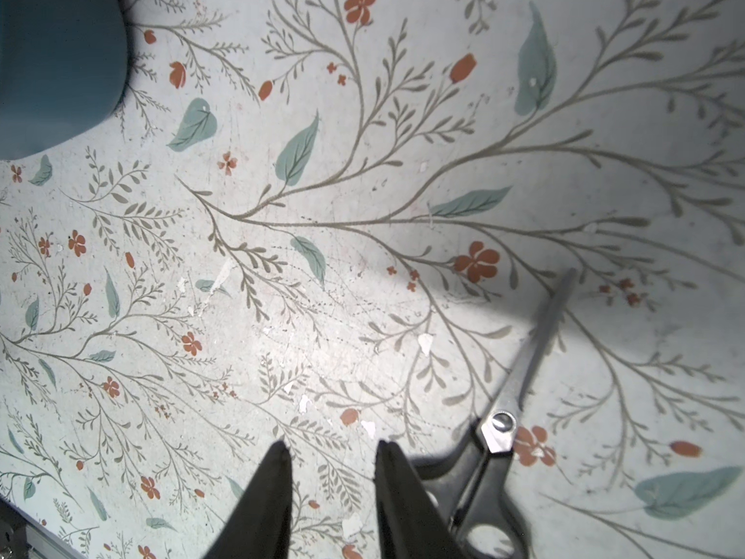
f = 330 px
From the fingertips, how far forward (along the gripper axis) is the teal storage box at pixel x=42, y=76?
9.5 centimetres
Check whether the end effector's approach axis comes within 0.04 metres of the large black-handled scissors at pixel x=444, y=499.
no
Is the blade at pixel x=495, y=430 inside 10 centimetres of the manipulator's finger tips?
yes
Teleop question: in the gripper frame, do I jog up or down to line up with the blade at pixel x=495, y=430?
down
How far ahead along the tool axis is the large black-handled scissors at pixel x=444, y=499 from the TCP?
2.7 centimetres
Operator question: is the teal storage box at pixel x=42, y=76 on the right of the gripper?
no
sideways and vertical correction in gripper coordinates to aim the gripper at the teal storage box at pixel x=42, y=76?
left 12.7 centimetres, up 9.5 centimetres
